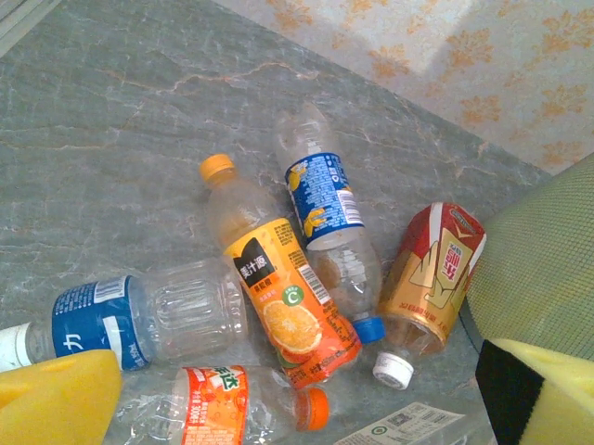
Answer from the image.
- From the camera's view, does putting your hand on the right side of the orange-label bottle seen at (217,405) and pushing move the orange-label bottle seen at (217,405) toward the blue-capped bottle seen at (343,259)?
- No
- To swap the orange-label bottle seen at (217,405) and the orange-juice bottle seen at (314,340), which way should someone at the camera slide the orange-juice bottle seen at (314,340), right or left?
- Left
- If the image is read out row by row starting from the top, is the orange-label bottle seen at (217,405) reached after the blue-capped bottle seen at (343,259)?
- Yes
- A caption banner slides in from one edge of the photo. From which edge, bottom or top, must it come to cover the orange-label bottle seen at (217,405) before the blue-capped bottle seen at (343,259)?
- Bottom
